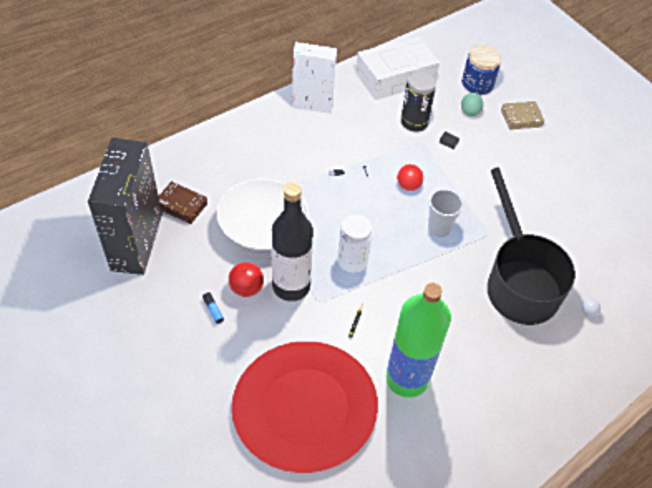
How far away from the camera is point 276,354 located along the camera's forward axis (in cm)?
147.6

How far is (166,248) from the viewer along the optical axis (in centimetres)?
162.6

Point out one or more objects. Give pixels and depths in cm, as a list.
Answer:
- pot (528, 271): 162.9 cm
- jar (354, 243): 152.3 cm
- box (523, 115): 188.5 cm

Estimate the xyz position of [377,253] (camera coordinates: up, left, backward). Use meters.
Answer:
(-0.019, -0.111, -1.641)

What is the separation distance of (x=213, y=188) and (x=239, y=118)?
21.6 cm

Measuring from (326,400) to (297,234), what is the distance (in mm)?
313

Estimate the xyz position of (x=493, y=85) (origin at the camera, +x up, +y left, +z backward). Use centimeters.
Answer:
(40.5, -42.6, -194.1)

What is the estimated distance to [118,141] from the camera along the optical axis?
150.0cm

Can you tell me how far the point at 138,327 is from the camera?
151.5 cm

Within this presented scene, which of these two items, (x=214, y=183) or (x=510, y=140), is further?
(x=510, y=140)

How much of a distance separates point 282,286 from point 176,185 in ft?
1.134

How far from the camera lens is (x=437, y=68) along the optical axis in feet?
6.327

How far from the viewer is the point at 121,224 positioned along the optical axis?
1458mm

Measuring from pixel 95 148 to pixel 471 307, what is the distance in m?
1.660

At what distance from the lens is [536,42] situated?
2096 millimetres

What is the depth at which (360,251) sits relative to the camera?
1.543 meters
